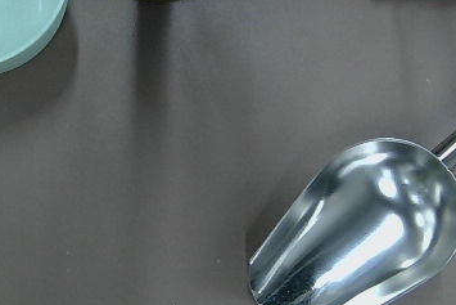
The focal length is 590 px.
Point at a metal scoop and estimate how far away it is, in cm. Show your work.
Location: (375, 227)
Opposite edges: (379, 139), (449, 260)
Apparent size = √((449 − 379)² + (260 − 139)²) = 140 px
True size ≈ 8.9 cm
Distance from the camera = focal length × true size / apparent size = 590 × 8.9 / 140 = 37.5 cm
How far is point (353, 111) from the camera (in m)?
0.44
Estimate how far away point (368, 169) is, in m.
0.40
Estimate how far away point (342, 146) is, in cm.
43.2
